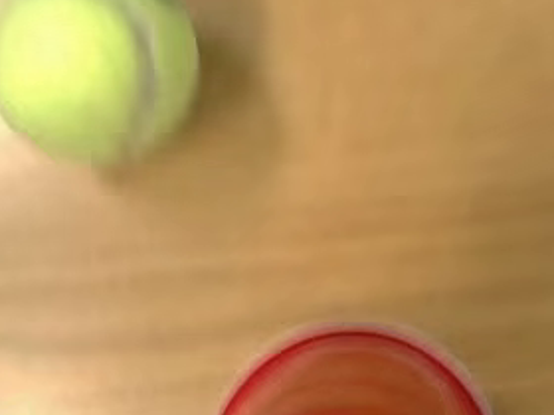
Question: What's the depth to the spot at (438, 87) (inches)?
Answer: approx. 10.5 in

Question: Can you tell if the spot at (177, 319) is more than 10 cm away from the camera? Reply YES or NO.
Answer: YES

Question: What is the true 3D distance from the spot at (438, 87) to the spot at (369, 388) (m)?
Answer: approx. 0.128 m

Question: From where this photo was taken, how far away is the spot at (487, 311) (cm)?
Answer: approx. 25.5 cm

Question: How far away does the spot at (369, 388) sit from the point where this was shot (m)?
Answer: approx. 0.175 m

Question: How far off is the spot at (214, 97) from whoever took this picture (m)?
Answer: approx. 0.275 m

